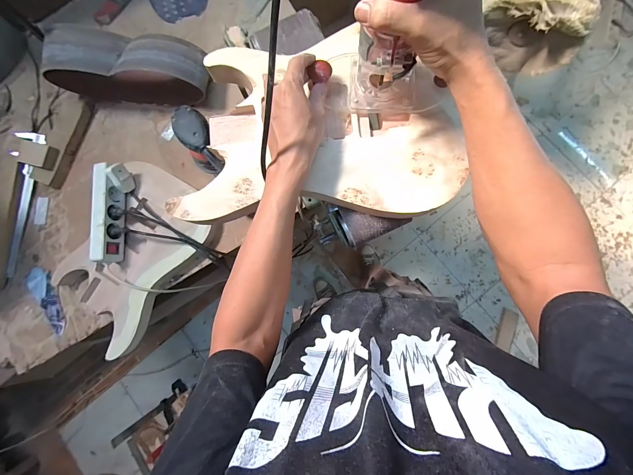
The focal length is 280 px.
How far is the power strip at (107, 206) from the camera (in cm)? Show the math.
Opposite edges: (105, 162), (102, 263)
True span ~ 23.7 cm
Span in pixels = sqrt((105 - 102)**2 + (263 - 162)**2) = 101 px
Distance = focal length * true span / span in pixels = 280 * 23.7 / 101 = 65.7 cm
